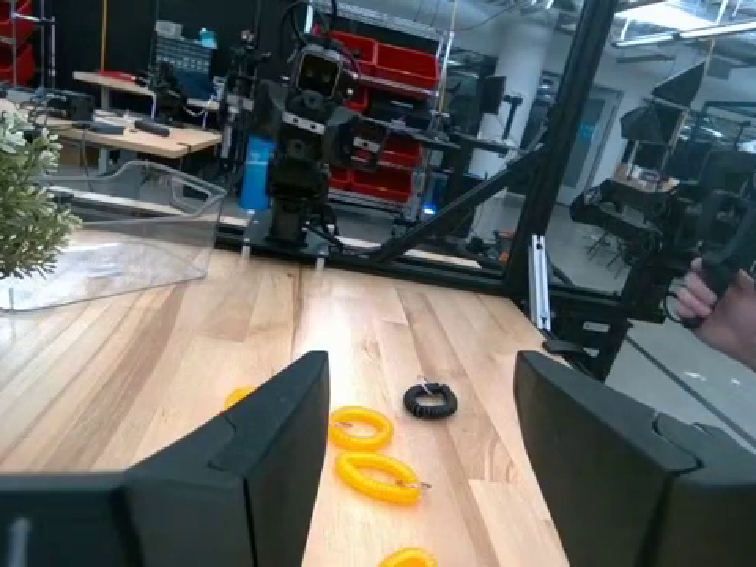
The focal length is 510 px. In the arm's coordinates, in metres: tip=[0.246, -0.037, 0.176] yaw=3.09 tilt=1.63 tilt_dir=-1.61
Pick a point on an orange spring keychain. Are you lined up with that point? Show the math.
Orange spring keychain: at (348, 415)
Going straight down, the gripper lands: below the picture
Offset right in the picture ≈ 0.005 m
Offset up in the picture ≈ 0.274 m
Picture right, in the arm's axes = (cos(yaw), sin(yaw)) = (cos(3.09), sin(3.09)) = (-0.999, 0.052)
Picture up, in the arm's axes = (-sin(yaw), cos(yaw)) = (-0.052, -0.999)
Move = offset right · picture right + offset up · picture up = 0.005 · (-0.999, 0.052) + 0.274 · (-0.052, -0.999) = (-0.019, -0.273) m
Target = tip + move = (0.246, -0.037) + (-0.019, -0.273) = (0.227, -0.310) m
Length of the move = √((-0.019)² + (-0.273)²) = 0.274 m
Lined up (within 0.02 m)? 0.274 ≥ 0.02, so no
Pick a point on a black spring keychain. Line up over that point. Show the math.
Black spring keychain: at (426, 411)
Going straight down, the gripper lands: below the picture
Offset right in the picture ≈ 0.072 m
Offset up in the picture ≈ 0.296 m
Picture right, in the arm's axes = (cos(yaw), sin(yaw)) = (cos(3.09), sin(3.09)) = (-0.999, 0.052)
Picture up, in the arm's axes = (-sin(yaw), cos(yaw)) = (-0.052, -0.999)
Move = offset right · picture right + offset up · picture up = 0.072 · (-0.999, 0.052) + 0.296 · (-0.052, -0.999) = (-0.087, -0.292) m
Target = tip + move = (0.246, -0.037) + (-0.087, -0.292) = (0.159, -0.329) m
Length of the move = √((-0.087)² + (-0.292)²) = 0.305 m
Already lined up (within 0.02 m)? 0.305 ≥ 0.02, so no
